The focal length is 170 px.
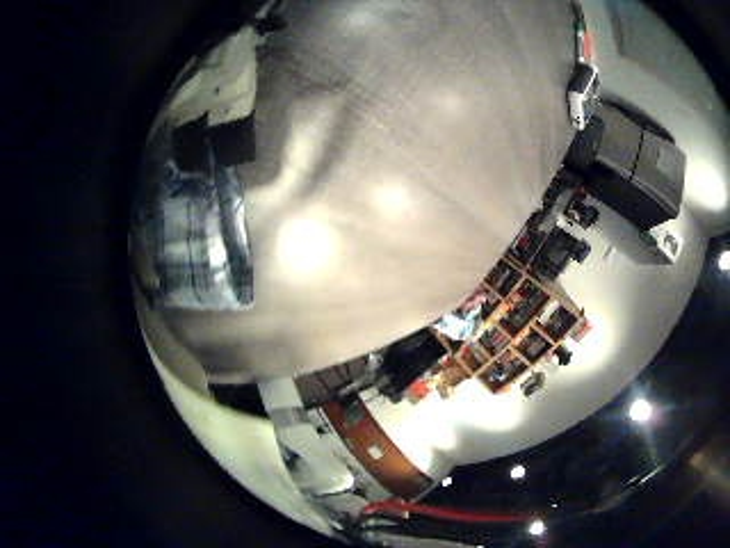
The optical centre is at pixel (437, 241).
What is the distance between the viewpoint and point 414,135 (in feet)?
0.42

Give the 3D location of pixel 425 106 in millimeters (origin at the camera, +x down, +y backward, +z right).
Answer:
(-110, -117, -10)

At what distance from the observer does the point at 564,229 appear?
1.55 meters

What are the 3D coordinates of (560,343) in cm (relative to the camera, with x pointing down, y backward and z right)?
(121.2, -156.2, 144.7)

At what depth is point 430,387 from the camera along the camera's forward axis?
2.21m

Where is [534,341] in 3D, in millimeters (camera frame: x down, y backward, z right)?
(1148, -1629, 1112)

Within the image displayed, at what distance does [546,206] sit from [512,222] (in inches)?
72.26

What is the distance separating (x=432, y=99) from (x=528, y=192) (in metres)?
0.35

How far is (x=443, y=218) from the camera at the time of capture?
220 mm

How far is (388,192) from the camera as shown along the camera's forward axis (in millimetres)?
146

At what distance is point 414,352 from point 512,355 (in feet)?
4.27

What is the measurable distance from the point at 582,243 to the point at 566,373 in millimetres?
1698

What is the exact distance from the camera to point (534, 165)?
1.074 ft

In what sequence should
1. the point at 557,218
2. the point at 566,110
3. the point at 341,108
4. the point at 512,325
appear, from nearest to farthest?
the point at 341,108 → the point at 566,110 → the point at 557,218 → the point at 512,325

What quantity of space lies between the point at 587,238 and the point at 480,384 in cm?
254.9

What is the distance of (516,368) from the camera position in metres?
1.76

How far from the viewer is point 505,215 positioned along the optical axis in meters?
0.36

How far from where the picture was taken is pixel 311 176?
95 millimetres

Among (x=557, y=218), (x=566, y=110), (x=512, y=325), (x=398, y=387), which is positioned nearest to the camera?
(x=566, y=110)

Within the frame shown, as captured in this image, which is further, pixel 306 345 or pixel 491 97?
pixel 306 345

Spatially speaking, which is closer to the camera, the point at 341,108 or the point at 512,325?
the point at 341,108

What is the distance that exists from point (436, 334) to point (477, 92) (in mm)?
2508

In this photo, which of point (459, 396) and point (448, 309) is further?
point (459, 396)
